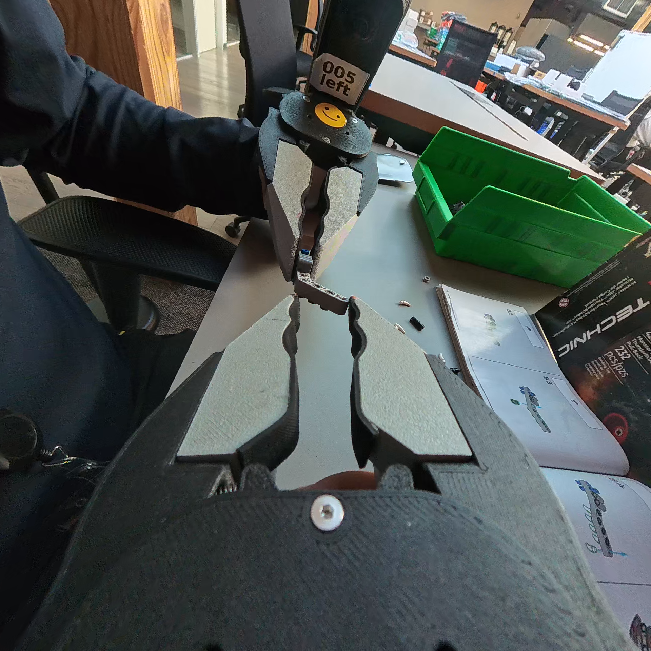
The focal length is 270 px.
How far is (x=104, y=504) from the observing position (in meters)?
0.05

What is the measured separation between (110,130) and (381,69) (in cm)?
93.6

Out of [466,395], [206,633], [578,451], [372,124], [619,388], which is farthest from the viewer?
[372,124]

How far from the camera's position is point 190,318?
41.27 inches

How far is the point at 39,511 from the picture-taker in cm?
15.5

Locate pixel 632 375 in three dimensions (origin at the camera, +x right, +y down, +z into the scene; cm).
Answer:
(26.4, 4.3, 23.4)

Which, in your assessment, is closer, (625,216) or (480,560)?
(480,560)

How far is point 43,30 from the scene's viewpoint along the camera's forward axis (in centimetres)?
20.0

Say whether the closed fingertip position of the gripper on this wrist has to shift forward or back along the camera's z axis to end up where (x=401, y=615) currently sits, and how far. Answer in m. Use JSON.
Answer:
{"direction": "back", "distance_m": 0.114}

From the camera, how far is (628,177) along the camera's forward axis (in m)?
3.22

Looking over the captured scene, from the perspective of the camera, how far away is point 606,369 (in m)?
0.25

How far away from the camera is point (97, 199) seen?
12.89 inches

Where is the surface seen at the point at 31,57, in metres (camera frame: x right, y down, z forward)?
(-0.215, -0.195, 0.199)

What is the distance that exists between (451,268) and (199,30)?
4804mm

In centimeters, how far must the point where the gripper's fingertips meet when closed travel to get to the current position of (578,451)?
24.6

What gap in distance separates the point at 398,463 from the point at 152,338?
1.164 ft

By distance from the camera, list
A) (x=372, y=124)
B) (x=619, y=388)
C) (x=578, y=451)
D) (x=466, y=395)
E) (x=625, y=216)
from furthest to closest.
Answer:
1. (x=372, y=124)
2. (x=625, y=216)
3. (x=619, y=388)
4. (x=578, y=451)
5. (x=466, y=395)

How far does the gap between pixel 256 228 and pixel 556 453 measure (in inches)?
13.93

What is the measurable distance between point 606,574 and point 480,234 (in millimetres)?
324

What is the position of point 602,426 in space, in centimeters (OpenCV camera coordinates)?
(24.9, 9.1, 24.6)

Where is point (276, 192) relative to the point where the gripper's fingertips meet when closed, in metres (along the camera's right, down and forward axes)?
(-0.031, -0.070, 0.019)

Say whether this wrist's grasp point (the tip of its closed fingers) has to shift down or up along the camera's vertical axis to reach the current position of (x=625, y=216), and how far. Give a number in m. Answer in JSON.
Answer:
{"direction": "up", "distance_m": 0.148}

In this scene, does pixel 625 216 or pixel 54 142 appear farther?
pixel 625 216

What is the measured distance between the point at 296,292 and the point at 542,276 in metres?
0.42

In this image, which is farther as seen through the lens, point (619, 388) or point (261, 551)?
point (619, 388)

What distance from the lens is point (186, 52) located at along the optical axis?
334.3 cm

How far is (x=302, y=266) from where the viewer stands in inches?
6.19
